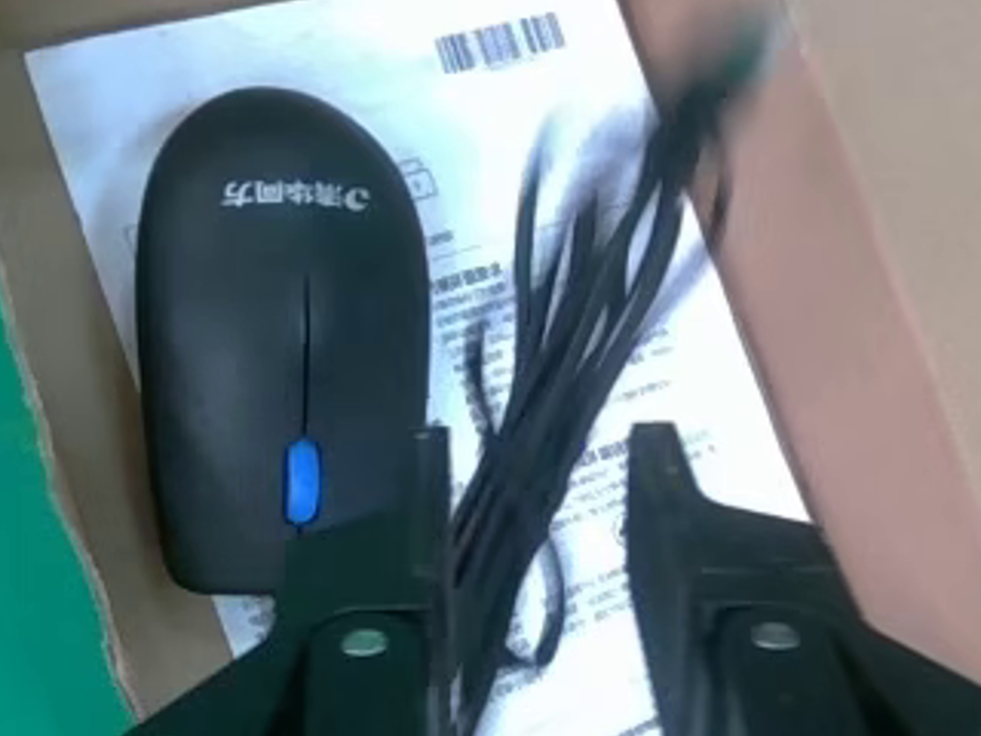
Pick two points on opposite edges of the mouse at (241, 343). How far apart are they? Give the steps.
Actual span ≈ 5.9 cm
Edge pixels: (139, 343), (430, 343)
Span in the image = 430 - 139 = 291 px
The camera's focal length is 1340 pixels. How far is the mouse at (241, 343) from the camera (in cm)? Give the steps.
Distance from the camera = focal length * actual span / span in the image = 1340 * 5.9 / 291 = 27.2 cm
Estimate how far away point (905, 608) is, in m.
0.312
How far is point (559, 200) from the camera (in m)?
0.317
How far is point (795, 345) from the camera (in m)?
0.313
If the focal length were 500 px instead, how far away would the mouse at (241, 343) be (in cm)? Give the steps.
Distance from the camera = focal length * actual span / span in the image = 500 * 5.9 / 291 = 10.1 cm
